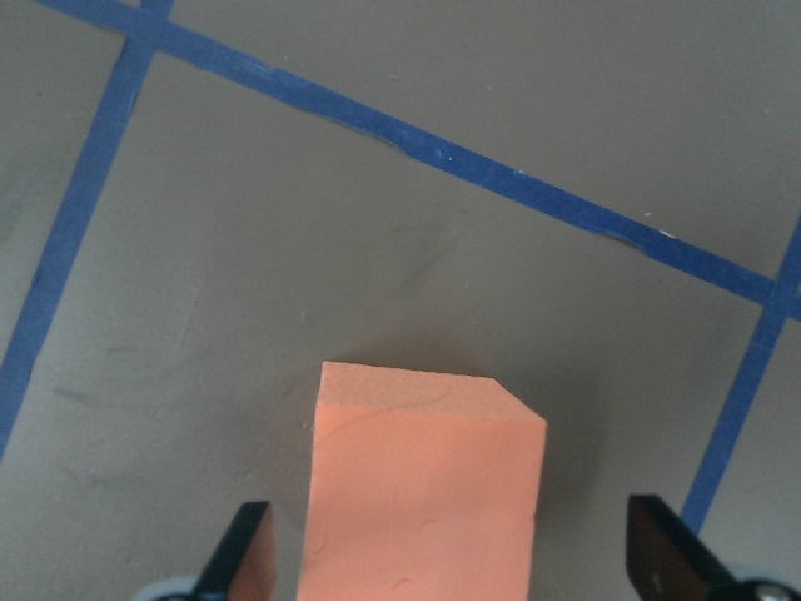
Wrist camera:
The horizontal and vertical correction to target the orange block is 1 centimetre to the left and 2 centimetres up.
